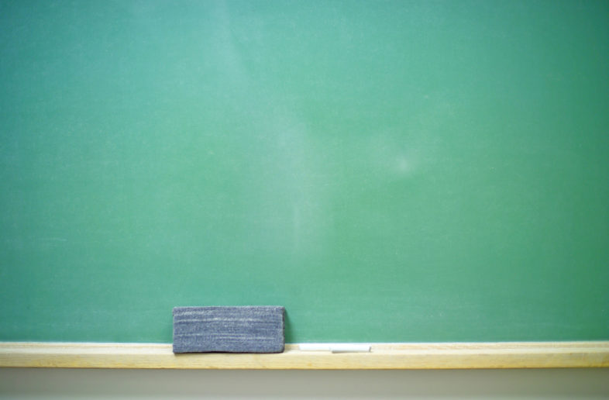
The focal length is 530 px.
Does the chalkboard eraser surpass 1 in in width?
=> yes
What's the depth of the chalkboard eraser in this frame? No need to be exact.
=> Approximately 24 in.
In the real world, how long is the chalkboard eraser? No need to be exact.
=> 5 in end to end.
